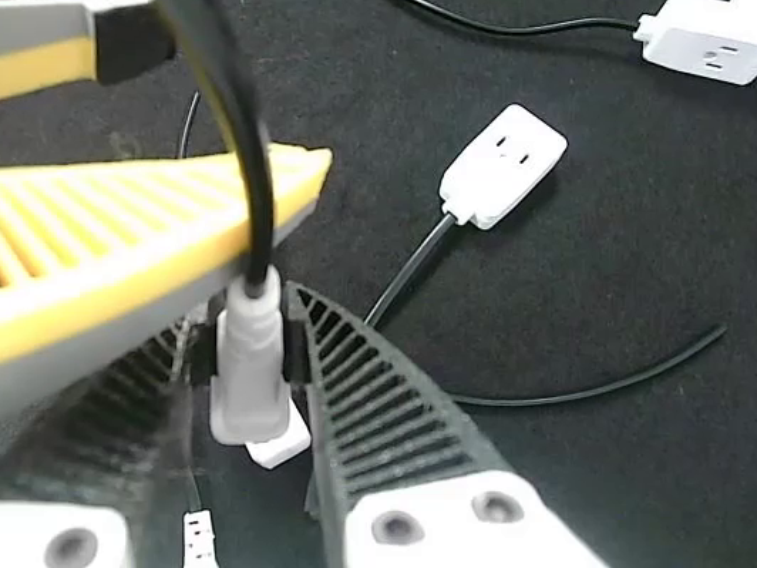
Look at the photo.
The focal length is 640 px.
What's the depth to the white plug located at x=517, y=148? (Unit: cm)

Roughly 26.8 cm.

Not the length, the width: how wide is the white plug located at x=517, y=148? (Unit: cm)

Roughly 3.1 cm.

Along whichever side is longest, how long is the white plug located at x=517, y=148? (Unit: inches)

Roughly 2.1 in.

